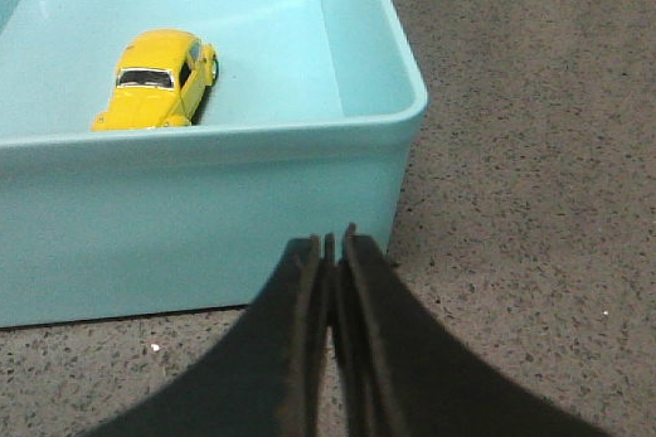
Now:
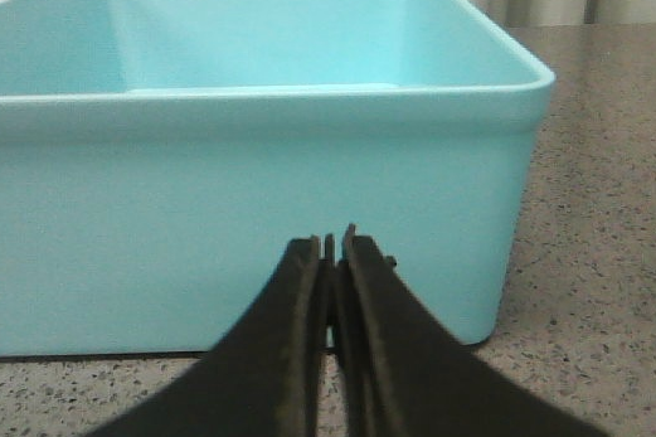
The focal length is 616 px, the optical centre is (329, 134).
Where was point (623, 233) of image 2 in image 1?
[505, 163]
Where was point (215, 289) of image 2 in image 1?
[127, 275]
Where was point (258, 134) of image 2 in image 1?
[149, 164]
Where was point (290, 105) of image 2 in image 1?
[176, 142]
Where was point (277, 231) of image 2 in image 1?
[178, 232]
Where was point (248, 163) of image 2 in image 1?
[143, 186]
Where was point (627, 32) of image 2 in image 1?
out of view
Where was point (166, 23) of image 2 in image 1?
out of view
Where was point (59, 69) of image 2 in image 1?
out of view
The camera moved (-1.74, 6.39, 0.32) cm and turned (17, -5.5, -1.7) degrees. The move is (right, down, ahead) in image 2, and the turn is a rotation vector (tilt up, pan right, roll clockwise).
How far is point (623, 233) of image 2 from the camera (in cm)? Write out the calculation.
In image 1: (505, 163)
Lens distortion: small
With the camera's turn undone = (505, 163) rotated by (-17, 5.5, 1.7) degrees = (581, 366)
Disparity in y = 366 − 233 = 133 px
Pixels from centre = 366 − 134 = 232 px
Depth = (focal length × move down − pixels from centre × move ahead) / disparity = (616 × 6.39 − 232 × 0.32) / 133 = (3936.24 − 74.24) / 133 = 3862 / 133 = 29.0 cm
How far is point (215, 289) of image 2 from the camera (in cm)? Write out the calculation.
In image 1: (127, 275)
Lens distortion: small
With the camera's turn undone = (127, 275) rotated by (-17, 5.5, 1.7) degrees = (164, 474)
Disparity in y = 474 − 289 = 185 px
Pixels from centre = 474 − 134 = 340 px
Depth = (focal length × move down − pixels from centre × move ahead) / disparity = (616 × 6.39 − 340 × 0.32) / 185 = (3936.24 − 108.8) / 185 = 3827.44 / 185 = 20.7 cm
